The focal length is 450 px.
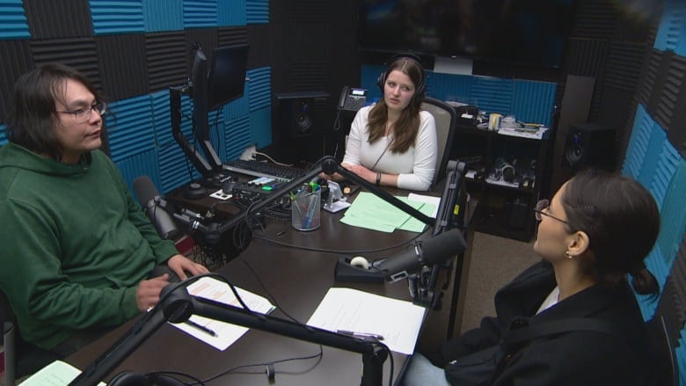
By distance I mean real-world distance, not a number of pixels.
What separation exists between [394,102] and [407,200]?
0.55 metres

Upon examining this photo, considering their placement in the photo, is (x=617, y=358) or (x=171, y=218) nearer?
(x=617, y=358)

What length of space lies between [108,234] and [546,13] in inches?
131

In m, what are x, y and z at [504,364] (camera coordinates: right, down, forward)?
(0.39, 0.41, 1.08)

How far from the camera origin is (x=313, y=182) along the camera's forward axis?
6.12 feet

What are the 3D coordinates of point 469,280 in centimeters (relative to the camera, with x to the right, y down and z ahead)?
(83, 58, 295)

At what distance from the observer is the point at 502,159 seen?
3797 mm

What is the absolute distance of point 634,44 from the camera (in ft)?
10.4

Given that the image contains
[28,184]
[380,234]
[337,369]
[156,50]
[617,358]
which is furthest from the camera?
[156,50]

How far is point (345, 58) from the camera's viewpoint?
4273 mm

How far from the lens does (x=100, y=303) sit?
1316 millimetres

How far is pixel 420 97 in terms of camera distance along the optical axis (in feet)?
7.65

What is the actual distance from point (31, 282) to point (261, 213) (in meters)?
0.79

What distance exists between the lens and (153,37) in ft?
8.98

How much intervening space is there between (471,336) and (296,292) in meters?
0.58

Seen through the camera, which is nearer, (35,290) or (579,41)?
(35,290)

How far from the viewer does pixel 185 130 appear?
318 centimetres

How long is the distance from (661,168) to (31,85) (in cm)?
245

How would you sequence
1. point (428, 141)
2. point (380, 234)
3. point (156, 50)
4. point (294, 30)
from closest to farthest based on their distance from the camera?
1. point (380, 234)
2. point (428, 141)
3. point (156, 50)
4. point (294, 30)

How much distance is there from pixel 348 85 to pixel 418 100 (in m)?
2.10

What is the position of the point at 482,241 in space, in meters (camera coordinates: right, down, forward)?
(1.08, 0.38, 3.49)

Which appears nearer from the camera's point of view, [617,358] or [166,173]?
[617,358]

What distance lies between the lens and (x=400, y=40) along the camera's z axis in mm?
3924
